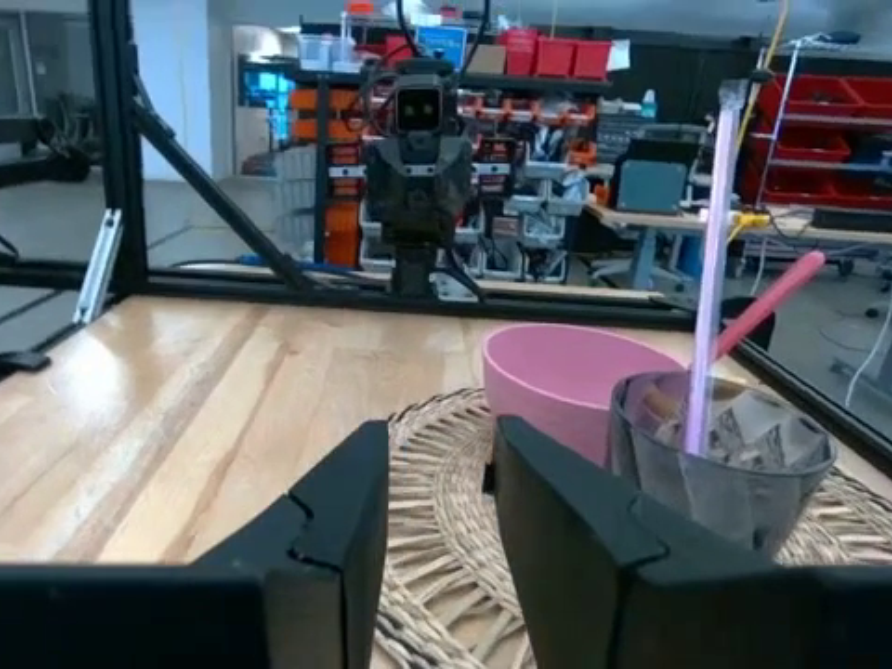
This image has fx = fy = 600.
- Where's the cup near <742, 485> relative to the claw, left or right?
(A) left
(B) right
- (B) right
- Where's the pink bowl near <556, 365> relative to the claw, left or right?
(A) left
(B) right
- (B) right
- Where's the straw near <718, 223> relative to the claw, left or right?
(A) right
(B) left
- (A) right
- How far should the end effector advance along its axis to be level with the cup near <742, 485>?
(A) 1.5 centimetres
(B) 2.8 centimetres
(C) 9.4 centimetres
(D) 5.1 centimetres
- (C) 9.4 centimetres
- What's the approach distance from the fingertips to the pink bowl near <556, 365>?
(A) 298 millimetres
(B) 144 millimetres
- (A) 298 millimetres
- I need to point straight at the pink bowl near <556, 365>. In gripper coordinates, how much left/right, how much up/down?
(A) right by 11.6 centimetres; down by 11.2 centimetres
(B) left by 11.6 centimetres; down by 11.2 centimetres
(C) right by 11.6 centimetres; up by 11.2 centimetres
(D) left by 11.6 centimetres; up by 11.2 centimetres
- (A) right by 11.6 centimetres; down by 11.2 centimetres
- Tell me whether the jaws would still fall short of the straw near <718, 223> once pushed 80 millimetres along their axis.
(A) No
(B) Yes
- (B) Yes
